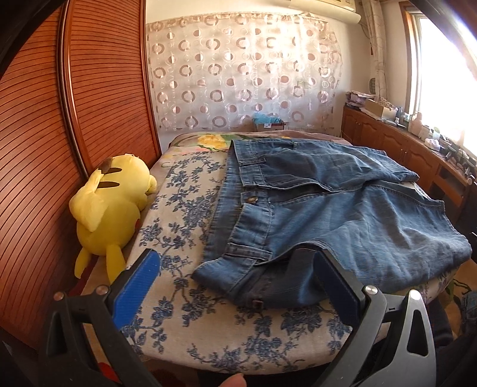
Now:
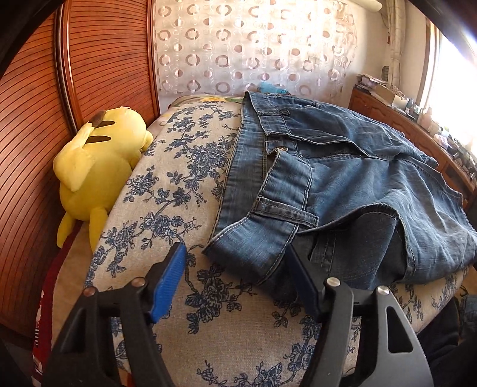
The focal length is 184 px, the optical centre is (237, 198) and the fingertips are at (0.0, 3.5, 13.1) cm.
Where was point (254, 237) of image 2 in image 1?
[223, 268]
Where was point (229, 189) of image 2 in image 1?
[210, 236]
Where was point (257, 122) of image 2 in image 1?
[238, 173]
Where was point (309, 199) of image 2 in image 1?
[266, 241]
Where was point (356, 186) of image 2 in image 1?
[309, 224]
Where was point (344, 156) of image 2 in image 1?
[307, 196]
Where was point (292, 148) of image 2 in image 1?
[262, 197]
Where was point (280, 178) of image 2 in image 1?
[244, 228]
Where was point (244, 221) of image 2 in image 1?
[218, 260]
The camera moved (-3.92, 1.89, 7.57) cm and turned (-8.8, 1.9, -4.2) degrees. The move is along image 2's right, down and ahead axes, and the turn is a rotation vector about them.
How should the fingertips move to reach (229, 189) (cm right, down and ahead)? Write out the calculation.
In image 1: (210, 236)
Lens distortion: small
With the camera's turn undone = (210, 236) rotated by (8.8, -1.9, 4.2) degrees = (203, 205)
Disparity in x = 203 - 229 = -26 px
Pixels from centre = 203 - 237 = -34 px
Depth = (focal length · move right - pixels from centre · move ahead) / disparity = (184 · (-3.92) - (-34) · 7.57) / (-26) = (-721.28 - (-257.38)) / (-26) = -463.9 / (-26) = 17.8 cm
Right of the camera = (x - centre x) · depth / focal length = (229 - 237) · 17.8 / 184 = -0.8 cm
Down from the camera = (y - centre y) · depth / focal length = (189 - 198) · 17.8 / 184 = -0.9 cm
From the fingertips = (right, down, depth) - fingertips = (-0.8, -0.9, 17.8) - (0.0, 3.5, 13.1) = (-0.8, -4.4, 4.7) cm
Between the fingers? no
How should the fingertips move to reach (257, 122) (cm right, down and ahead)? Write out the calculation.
In image 1: (238, 173)
Lens distortion: too large to triangulate
Depth ≈ 29.1 cm
Right of the camera ≈ 3.4 cm
Down from the camera ≈ -12.8 cm
From the fingertips = (right, down, depth) - fingertips = (3.4, -12.8, 29.1) - (0.0, 3.5, 13.1) = (3.4, -16.3, 16.0) cm
Between the fingers? no
